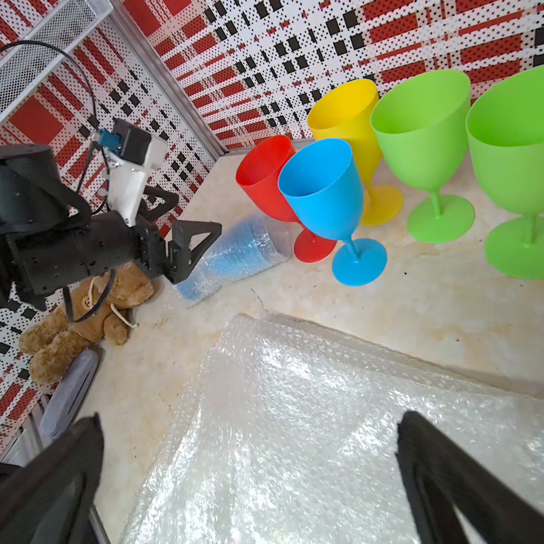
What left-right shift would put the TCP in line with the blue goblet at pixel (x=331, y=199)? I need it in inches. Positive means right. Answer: 3.3
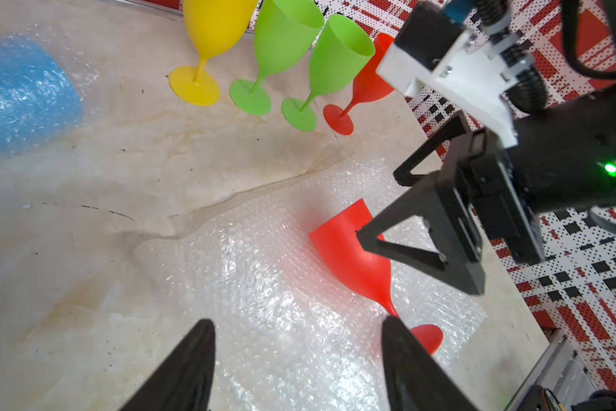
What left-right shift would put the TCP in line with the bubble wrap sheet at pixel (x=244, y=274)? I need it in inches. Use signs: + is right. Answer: -2.3
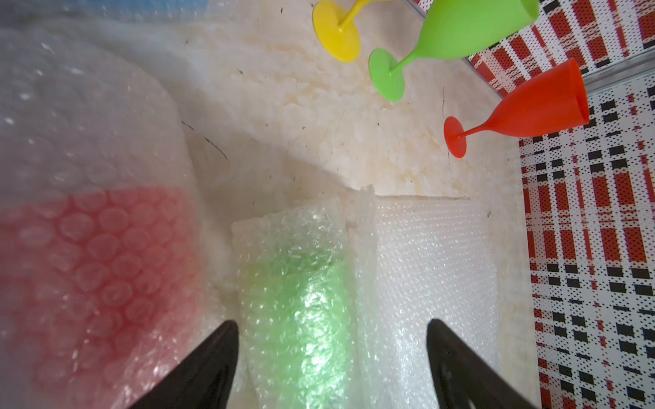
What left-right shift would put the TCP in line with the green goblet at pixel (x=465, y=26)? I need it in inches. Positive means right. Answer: 5.3
